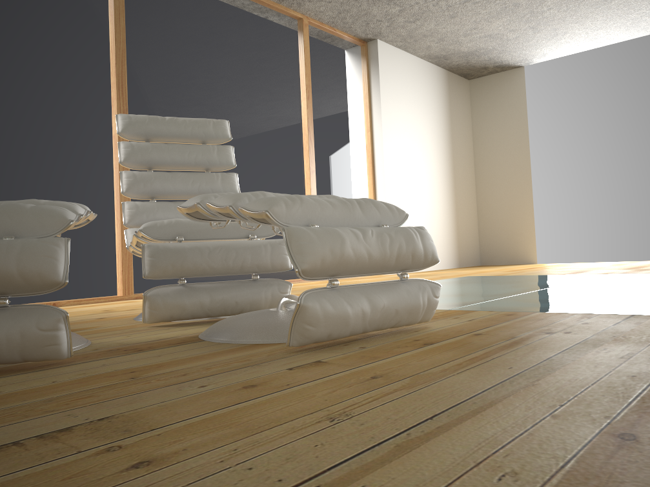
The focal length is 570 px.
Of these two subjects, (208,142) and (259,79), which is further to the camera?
(259,79)

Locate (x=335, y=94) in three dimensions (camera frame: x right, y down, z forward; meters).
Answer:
(0.11, -1.46, 5.55)

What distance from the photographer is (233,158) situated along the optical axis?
2.93 m

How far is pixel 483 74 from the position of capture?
7274 mm

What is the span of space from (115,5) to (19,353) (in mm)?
3150

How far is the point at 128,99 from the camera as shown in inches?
150

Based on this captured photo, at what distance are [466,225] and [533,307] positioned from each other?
5215 millimetres

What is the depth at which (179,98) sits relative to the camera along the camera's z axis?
4.14m

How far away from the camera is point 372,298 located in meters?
1.49

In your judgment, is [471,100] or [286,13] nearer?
[286,13]

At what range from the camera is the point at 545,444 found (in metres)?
0.66

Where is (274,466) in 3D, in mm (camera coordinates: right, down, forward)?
(-56, 243, 632)

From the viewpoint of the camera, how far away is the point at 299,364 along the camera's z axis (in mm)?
1219

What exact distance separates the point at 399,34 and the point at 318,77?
109 centimetres

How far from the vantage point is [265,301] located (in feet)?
7.22

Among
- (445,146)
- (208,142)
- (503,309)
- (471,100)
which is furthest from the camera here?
(471,100)

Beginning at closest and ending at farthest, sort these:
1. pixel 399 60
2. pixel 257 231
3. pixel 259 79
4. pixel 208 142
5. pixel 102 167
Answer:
pixel 257 231
pixel 208 142
pixel 102 167
pixel 259 79
pixel 399 60

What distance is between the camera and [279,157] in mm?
4902

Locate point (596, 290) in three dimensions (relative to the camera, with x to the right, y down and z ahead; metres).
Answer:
(1.28, 0.22, 2.70)

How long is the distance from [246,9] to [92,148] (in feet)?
6.26

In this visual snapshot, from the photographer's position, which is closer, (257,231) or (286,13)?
(257,231)

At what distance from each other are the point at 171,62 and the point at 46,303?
6.21 feet

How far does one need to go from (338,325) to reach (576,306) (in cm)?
109
